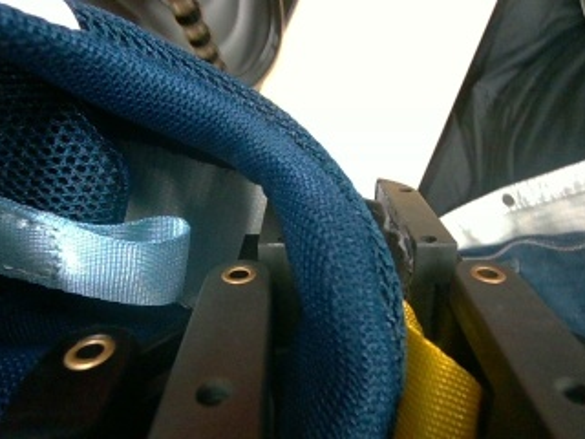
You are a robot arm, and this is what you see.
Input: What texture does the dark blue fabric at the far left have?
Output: A mesh with small holes
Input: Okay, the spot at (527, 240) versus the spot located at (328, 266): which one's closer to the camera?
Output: The spot located at (328, 266).
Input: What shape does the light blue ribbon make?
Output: It is a flat band that bends back on itself in a rounded loop.
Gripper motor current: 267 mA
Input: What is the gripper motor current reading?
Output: 267 mA
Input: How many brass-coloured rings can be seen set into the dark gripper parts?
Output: Three
